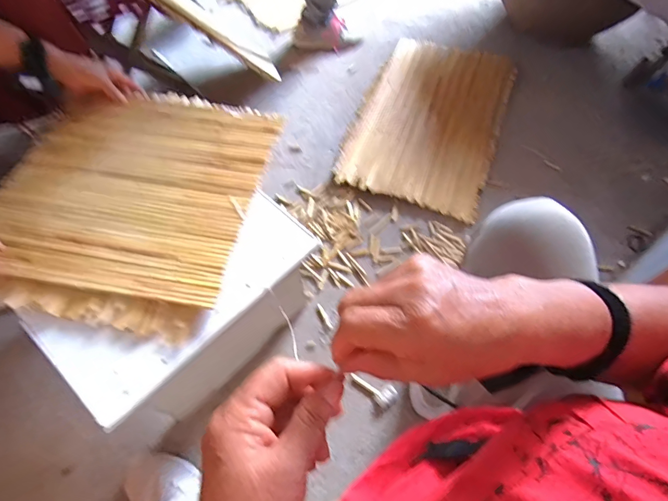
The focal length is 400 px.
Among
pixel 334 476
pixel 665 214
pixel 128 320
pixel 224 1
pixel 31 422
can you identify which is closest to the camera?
pixel 128 320

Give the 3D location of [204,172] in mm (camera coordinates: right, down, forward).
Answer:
(-232, -142, 739)

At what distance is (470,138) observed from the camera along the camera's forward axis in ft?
3.74

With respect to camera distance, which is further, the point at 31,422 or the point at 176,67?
the point at 176,67

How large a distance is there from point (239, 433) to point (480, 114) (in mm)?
1189

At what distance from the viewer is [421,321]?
0.650ft

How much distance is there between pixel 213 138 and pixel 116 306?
0.35 metres

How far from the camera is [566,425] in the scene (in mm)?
236

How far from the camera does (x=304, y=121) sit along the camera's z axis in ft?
3.85

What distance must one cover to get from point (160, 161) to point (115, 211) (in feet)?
0.40

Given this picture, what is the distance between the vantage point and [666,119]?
109.1 cm

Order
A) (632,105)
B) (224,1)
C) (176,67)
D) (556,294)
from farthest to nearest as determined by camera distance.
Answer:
(224,1)
(176,67)
(632,105)
(556,294)

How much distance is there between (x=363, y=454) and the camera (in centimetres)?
74.2

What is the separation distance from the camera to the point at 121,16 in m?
1.13

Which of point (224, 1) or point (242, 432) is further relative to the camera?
point (224, 1)

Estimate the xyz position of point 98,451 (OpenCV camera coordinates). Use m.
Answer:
(-0.446, 0.382, 0.789)

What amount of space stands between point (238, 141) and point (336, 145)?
438 millimetres

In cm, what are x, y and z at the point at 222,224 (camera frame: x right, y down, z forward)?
(-18.5, -4.4, 68.4)

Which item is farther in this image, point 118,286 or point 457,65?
point 457,65

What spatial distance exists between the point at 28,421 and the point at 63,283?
37.7 cm

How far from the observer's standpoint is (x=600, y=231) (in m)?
1.04

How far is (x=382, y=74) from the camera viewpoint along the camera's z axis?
1.27 m

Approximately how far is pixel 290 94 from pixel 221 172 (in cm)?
63.3
